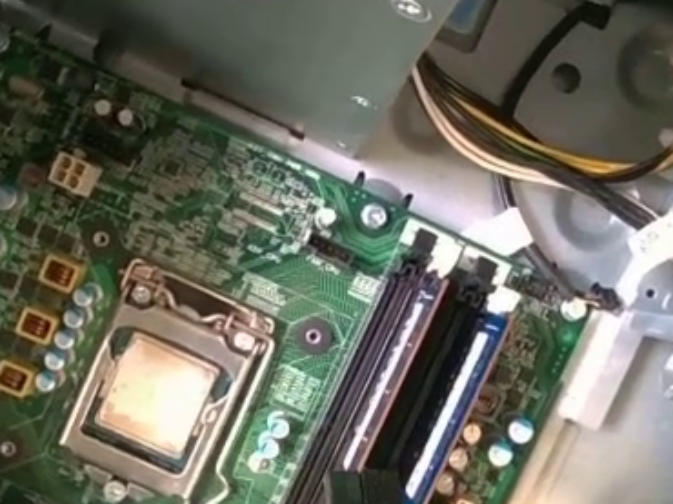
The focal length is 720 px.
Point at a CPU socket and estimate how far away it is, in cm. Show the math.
Pixel: (184, 357)
Endpoints: (129, 481), (208, 291)
Size in pixels = √((208 − 129)² + (481 − 291)²) = 206 px
Actual size ≈ 6.6 cm
Distance = focal length × actual size ÷ size in pixels = 720 × 6.6 ÷ 206 = 23.1 cm
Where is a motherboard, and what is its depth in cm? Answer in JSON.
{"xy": [119, 322], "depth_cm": 22.8}
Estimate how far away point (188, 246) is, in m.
0.231
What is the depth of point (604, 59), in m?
0.242
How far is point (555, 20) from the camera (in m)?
0.240
